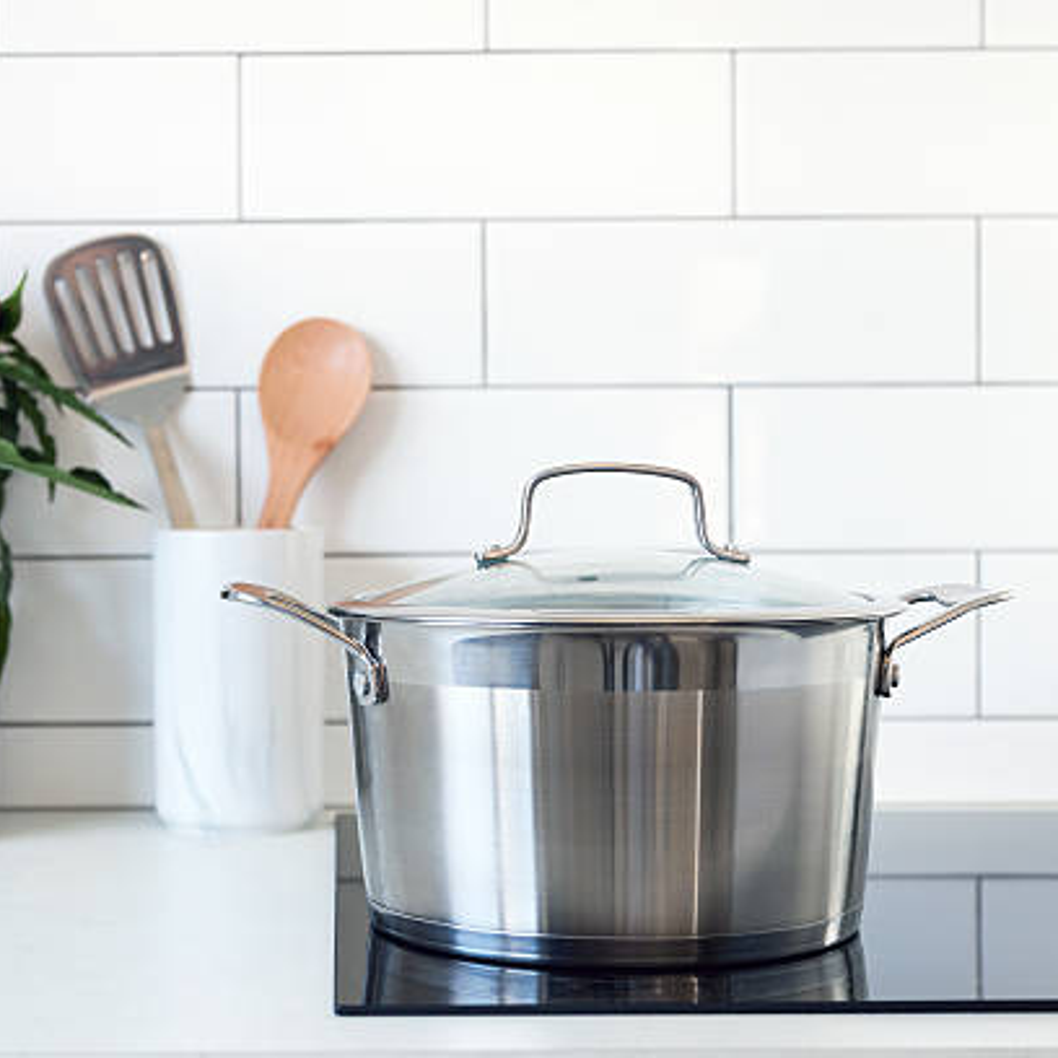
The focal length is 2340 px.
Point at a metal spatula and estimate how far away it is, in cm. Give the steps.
Location: (125, 343)
Edges: (92, 242), (185, 527)
Apparent size = √((185 − 92)² + (527 − 242)²) = 300 px
Real size ≈ 17.5 cm
Distance = focal length × real size / apparent size = 2340 × 17.5 / 300 = 136.5 cm
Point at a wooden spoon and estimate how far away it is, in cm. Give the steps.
Location: (307, 405)
Edges: (270, 527), (333, 320)
Apparent size = √((333 − 270)² + (527 − 320)²) = 216 px
Real size ≈ 12.6 cm
Distance = focal length × real size / apparent size = 2340 × 12.6 / 216 = 136.5 cm
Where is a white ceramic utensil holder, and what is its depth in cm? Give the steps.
Location: (237, 683)
Edges: (232, 530), (242, 828)
Apparent size = √((242 − 232)² + (828 − 530)²) = 298 px
Real size ≈ 16.7 cm
Distance = focal length × real size / apparent size = 2340 × 16.7 / 298 = 131.1 cm
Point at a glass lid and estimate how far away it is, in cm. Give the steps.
Location: (613, 584)
Edges: (338, 605), (898, 600)
Apparent size = √((898 − 338)² + (605 − 600)²) = 560 px
Real size ≈ 25.4 cm
Distance = focal length × real size / apparent size = 2340 × 25.4 / 560 = 106.1 cm
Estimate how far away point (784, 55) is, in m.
1.378
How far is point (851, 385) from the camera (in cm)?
138.3
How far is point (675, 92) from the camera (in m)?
1.379
